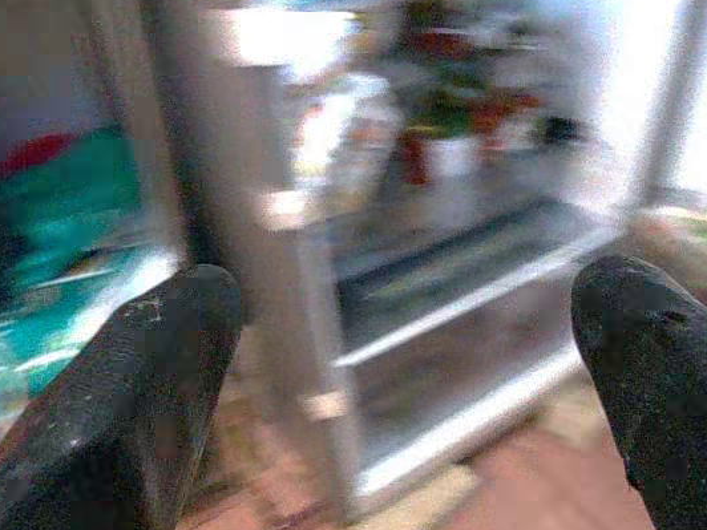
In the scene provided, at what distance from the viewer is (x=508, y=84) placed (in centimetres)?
77.3

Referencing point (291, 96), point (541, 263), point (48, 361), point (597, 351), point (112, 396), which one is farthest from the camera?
point (541, 263)

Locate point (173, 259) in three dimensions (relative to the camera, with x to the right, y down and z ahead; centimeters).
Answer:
(-20.6, -0.6, 63.0)

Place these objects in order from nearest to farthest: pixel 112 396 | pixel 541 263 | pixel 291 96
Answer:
pixel 112 396 < pixel 291 96 < pixel 541 263

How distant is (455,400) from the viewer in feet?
2.74

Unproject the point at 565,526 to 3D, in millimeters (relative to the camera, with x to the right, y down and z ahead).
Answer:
(332, 410, 837)

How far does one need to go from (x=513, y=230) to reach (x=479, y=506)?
0.45 meters

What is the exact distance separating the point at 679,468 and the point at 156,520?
0.217ft

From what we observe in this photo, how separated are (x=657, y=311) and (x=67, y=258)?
2.174ft

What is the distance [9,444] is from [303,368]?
0.53 metres

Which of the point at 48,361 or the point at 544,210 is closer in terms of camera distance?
the point at 48,361

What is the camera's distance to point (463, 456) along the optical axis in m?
0.93

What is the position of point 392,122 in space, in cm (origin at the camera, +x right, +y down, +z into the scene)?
(5.0, -18.2, 69.7)

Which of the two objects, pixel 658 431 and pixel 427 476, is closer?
pixel 658 431

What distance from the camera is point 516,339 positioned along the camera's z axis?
0.84 m

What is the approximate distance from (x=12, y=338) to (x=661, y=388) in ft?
1.98

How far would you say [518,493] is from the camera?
34.65 inches

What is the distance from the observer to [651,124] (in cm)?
68.4

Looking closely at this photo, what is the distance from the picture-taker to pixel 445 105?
751 mm

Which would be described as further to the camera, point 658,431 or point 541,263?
point 541,263

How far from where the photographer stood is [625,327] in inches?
3.10

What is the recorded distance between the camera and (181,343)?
74mm
